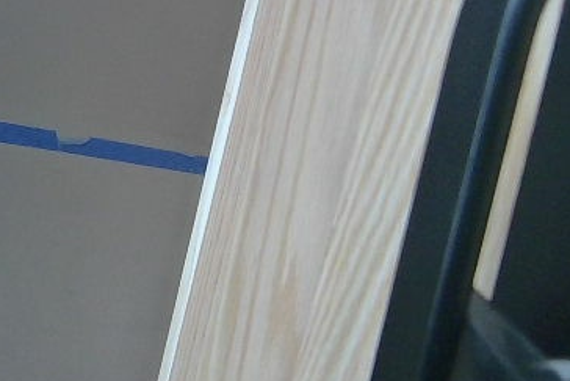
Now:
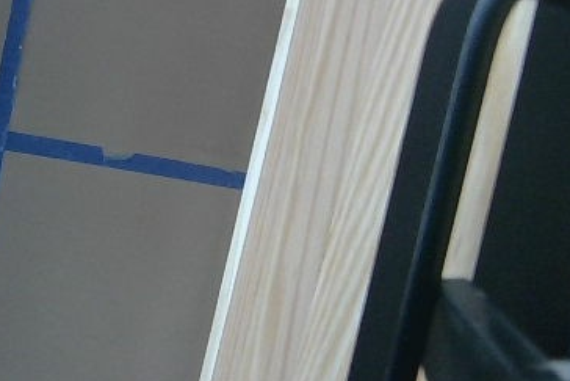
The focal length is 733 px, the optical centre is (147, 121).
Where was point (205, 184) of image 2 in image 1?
[166, 169]
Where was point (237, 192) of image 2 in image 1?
[198, 177]
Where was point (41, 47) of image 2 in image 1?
out of view
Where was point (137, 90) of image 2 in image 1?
[92, 71]
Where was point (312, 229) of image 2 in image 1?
[273, 217]
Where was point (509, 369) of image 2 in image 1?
on the gripper
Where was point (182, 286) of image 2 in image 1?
[141, 275]
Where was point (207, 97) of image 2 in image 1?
[167, 80]
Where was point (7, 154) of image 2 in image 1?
out of view
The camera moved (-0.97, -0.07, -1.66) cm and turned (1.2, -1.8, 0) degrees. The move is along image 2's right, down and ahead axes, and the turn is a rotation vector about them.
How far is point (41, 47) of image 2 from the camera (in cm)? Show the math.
Match in image 1: out of view, so can't triangulate
Depth: about 34.9 cm
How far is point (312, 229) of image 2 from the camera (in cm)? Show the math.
Match in image 1: (273, 217)
Lens distortion: small
Without the rotation = (273, 217) rotated by (-1.2, 1.8, 0) degrees = (297, 233)
Shift in x = 297 - 312 = -15 px
Pixels from centre = 297 - 147 = 150 px
Depth = (focal length * move right - pixels from centre * move ahead) / shift = (733 * (-0.97) - 150 * (-1.66)) / (-15) = (-711.01 - (-249)) / (-15) = -462.01 / (-15) = 30.8 cm
